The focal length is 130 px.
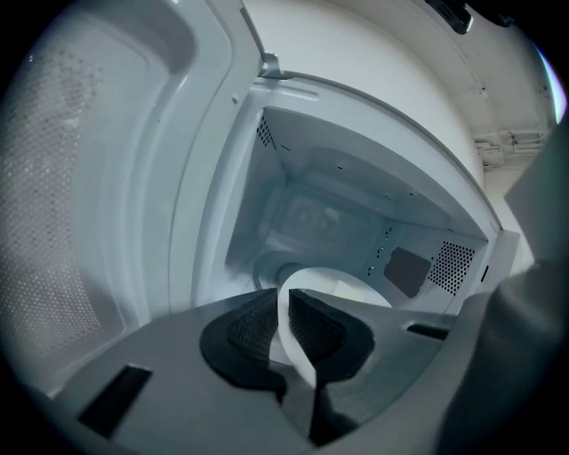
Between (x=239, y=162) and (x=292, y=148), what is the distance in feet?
0.24

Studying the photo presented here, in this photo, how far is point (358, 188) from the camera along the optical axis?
0.24 meters

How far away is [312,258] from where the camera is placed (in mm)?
344

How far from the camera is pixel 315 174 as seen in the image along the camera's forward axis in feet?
0.83

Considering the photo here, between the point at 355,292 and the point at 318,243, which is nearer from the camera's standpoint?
the point at 355,292

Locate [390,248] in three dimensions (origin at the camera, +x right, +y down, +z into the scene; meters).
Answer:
(0.247, 0.052, 0.262)

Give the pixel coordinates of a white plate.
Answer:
(336, 283)

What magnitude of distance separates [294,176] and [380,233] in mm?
270

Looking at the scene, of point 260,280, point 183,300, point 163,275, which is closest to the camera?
point 163,275

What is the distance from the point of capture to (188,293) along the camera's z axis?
82 mm

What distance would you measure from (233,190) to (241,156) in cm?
2.3

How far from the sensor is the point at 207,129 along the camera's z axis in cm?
5.1

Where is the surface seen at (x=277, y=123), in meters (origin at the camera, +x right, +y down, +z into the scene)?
(-0.005, -0.077, 0.086)

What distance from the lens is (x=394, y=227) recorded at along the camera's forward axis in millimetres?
274

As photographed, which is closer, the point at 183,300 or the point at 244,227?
the point at 183,300

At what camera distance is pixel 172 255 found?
0.06 meters

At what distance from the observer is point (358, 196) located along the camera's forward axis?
27.2cm

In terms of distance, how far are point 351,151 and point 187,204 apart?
0.12 m
